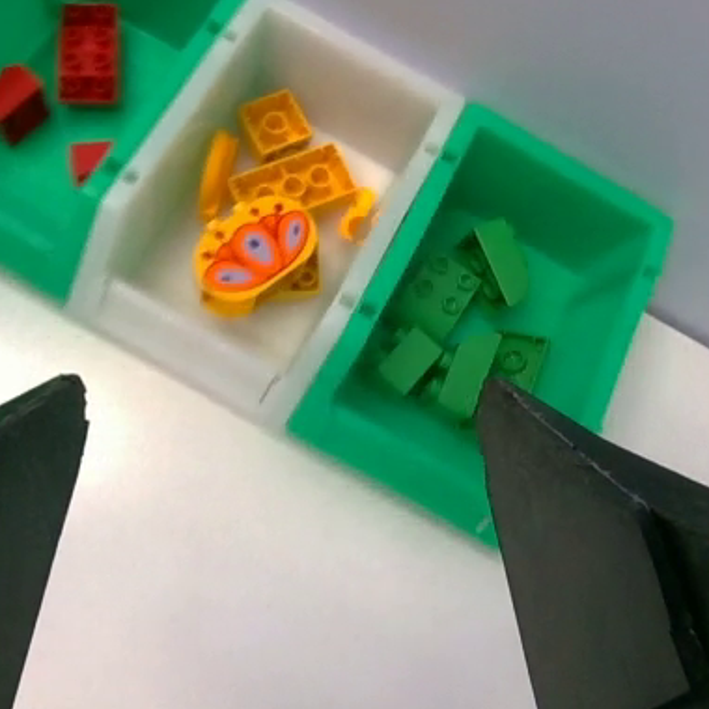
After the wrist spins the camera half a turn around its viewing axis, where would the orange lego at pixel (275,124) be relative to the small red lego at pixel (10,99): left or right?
Left.

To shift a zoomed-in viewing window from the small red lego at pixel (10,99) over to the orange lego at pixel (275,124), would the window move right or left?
Right.

